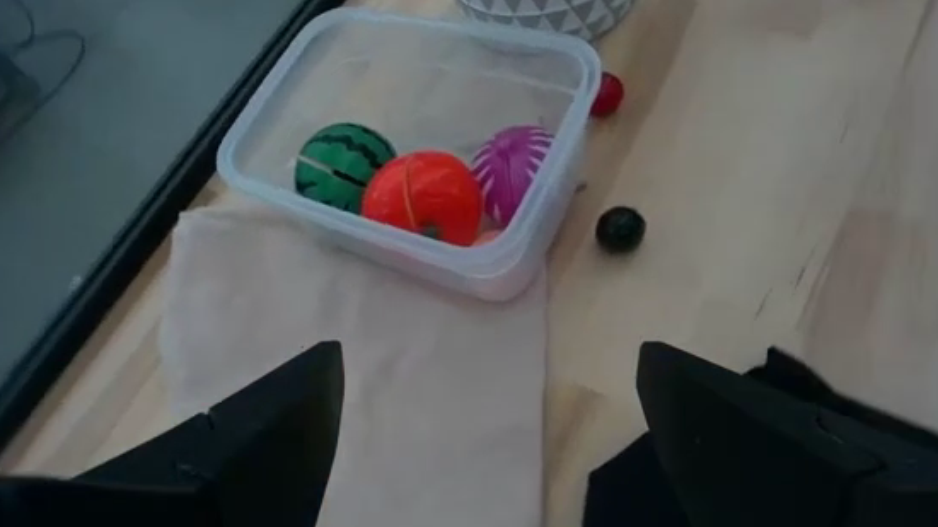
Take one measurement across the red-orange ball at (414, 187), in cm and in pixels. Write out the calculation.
True size ≈ 5.6 cm
Opposite edges: (373, 175), (483, 208)
Size in the image = sqrt((483 - 373)^2 + (208 - 175)^2) = 115 px
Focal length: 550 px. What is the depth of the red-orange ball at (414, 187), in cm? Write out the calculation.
Distance from the camera = focal length * true size / size in the image = 550 * 5.6 / 115 = 26.8 cm
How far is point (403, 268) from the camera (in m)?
0.30
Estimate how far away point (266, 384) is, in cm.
8.5
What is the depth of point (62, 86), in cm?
222.0
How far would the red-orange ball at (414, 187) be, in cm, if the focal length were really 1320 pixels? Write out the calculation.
Distance from the camera = focal length * true size / size in the image = 1320 * 5.6 / 115 = 64.3 cm
